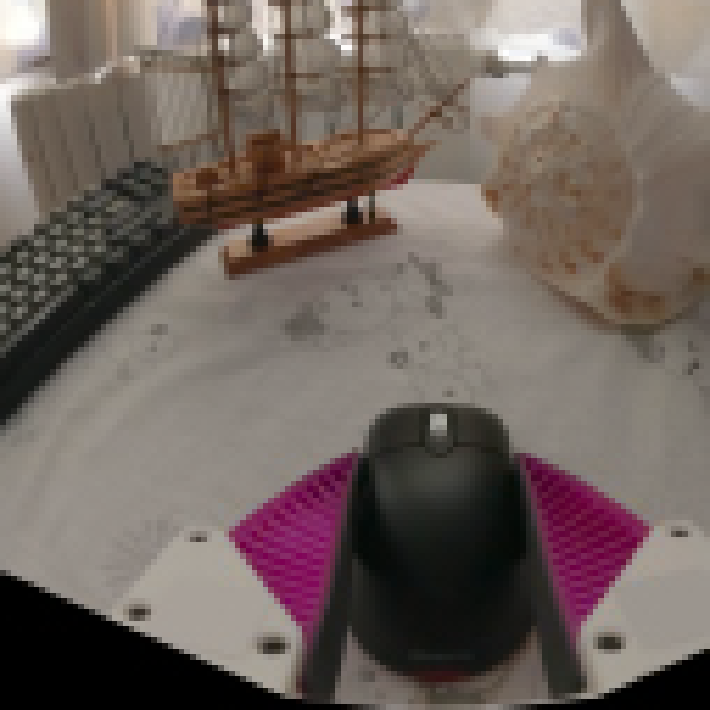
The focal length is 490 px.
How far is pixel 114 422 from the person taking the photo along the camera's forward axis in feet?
0.803

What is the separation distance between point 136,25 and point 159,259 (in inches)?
16.88

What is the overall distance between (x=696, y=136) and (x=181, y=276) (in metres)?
0.346

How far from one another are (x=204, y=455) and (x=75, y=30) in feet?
2.051

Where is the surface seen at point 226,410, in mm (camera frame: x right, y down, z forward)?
(-67, 30, 249)

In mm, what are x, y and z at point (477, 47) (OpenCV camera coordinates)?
(132, -352, 470)

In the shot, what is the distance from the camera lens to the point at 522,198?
287mm

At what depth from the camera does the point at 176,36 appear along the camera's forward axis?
575mm

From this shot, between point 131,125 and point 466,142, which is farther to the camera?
point 131,125

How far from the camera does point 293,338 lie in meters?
0.285

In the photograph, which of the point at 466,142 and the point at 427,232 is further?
the point at 466,142

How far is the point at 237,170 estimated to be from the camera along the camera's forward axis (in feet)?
0.954

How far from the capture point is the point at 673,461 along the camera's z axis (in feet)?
0.637

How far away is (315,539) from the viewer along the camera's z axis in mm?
112

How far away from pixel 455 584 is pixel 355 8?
304 mm

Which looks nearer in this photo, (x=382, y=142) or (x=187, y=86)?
(x=187, y=86)

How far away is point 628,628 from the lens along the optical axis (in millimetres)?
66

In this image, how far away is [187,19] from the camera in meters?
0.566

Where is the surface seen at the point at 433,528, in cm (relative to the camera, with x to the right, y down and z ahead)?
(1.9, 4.7, 12.3)

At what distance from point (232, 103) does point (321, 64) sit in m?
0.059

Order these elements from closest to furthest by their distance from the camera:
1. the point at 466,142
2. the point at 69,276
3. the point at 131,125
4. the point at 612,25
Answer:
the point at 612,25, the point at 69,276, the point at 466,142, the point at 131,125

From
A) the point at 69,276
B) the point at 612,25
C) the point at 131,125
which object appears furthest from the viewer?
the point at 131,125

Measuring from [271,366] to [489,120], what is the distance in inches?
9.02
